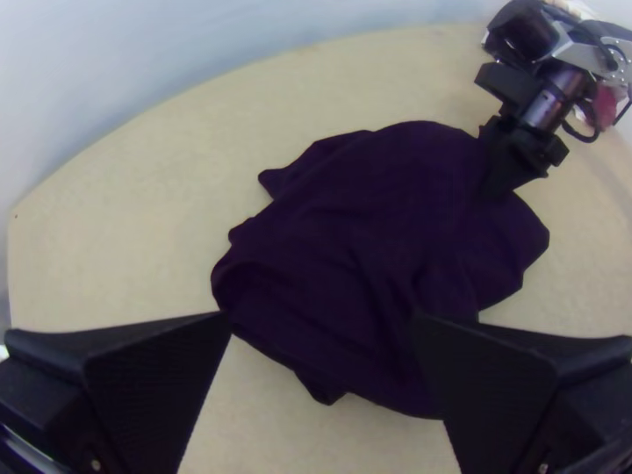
Compute the depth of pixel [116, 223] in camera coordinates. Roughly is fine.
30 centimeters
Looking at this photo, what's the depth of pixel [524, 230]? Roughly is fine.
25 centimeters
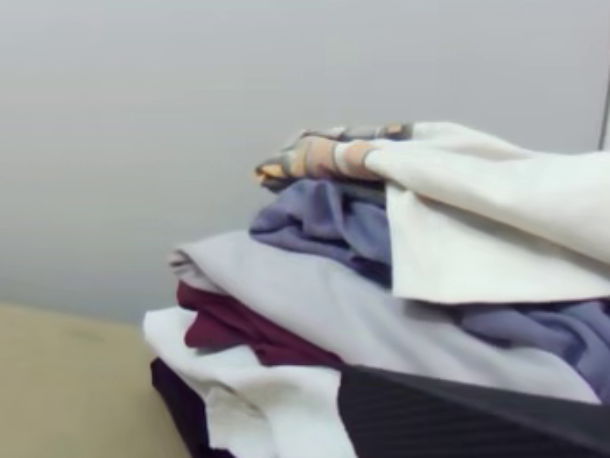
Compute the depth of pixel [215, 411] in camera coordinates. Roughly is fine.
30 centimeters
Looking at this photo, what's the depth of pixel [55, 182]? Roughly is fine.
56 centimeters
